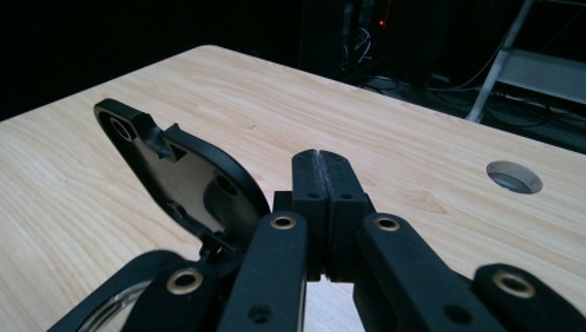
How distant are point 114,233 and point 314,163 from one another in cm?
22.1

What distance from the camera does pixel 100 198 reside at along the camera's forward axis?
27.7 centimetres

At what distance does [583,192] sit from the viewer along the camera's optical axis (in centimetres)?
27.6

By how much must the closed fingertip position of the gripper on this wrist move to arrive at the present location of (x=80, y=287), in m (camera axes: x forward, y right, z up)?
(0.103, -0.159, -0.084)

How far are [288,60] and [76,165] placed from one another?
133.1 cm

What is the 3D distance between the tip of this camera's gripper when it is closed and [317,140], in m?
0.23

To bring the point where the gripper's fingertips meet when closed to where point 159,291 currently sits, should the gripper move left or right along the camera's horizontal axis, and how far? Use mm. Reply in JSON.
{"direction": "left", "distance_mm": 32}

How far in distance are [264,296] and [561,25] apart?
1.78m

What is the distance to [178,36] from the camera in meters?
0.99

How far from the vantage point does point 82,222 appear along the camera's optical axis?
0.26 meters

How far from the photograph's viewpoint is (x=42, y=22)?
26.58 inches

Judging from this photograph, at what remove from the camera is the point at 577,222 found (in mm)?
251

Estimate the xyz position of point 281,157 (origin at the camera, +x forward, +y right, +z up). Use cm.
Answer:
(31.9, -0.9, 1.0)

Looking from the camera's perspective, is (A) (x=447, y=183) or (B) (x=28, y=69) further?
(B) (x=28, y=69)

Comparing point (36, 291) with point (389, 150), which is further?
point (389, 150)

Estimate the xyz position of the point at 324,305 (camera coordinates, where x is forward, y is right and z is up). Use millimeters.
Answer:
(202, 23, -94)

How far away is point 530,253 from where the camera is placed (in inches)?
9.00

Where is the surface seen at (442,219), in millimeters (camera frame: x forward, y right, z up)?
(254, 132, -45)

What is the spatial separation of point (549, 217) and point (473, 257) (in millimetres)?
91

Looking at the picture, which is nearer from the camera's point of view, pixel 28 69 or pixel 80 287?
pixel 80 287

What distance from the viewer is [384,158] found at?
316 millimetres

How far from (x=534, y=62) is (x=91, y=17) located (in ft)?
5.64

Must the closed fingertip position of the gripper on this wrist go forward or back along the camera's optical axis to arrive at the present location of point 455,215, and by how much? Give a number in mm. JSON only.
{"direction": "forward", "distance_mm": 147}

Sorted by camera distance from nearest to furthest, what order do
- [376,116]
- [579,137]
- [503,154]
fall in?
[503,154] < [376,116] < [579,137]

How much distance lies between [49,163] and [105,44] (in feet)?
2.07

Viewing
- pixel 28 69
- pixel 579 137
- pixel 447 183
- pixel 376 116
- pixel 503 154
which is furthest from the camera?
pixel 579 137

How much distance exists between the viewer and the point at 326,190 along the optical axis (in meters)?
0.08
